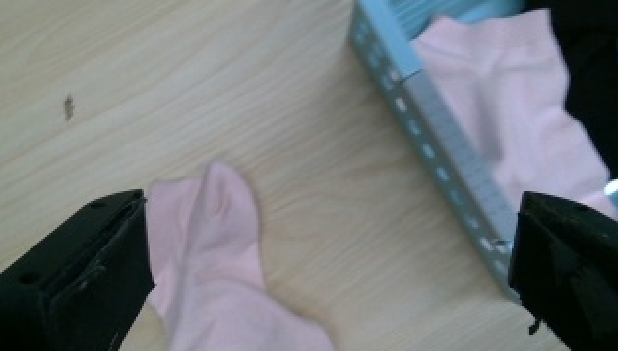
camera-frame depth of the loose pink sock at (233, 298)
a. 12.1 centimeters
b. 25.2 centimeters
b.
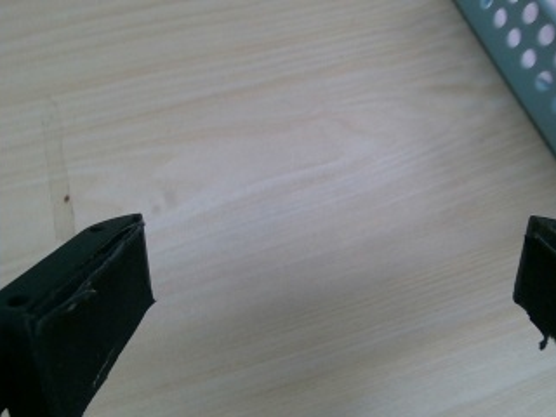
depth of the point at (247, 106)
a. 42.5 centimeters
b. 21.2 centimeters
b.
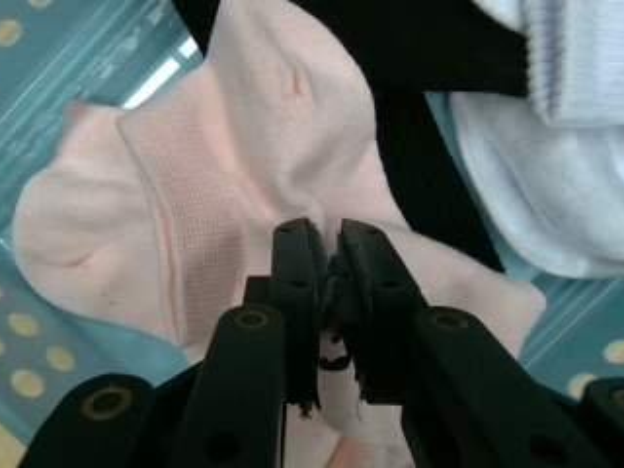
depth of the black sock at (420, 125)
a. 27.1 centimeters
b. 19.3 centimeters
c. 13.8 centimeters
c.
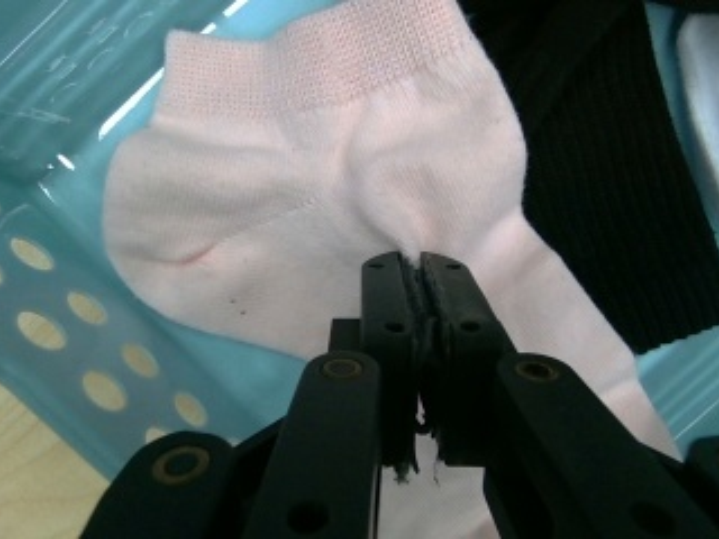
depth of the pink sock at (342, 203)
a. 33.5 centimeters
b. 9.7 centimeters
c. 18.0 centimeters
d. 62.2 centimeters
b.
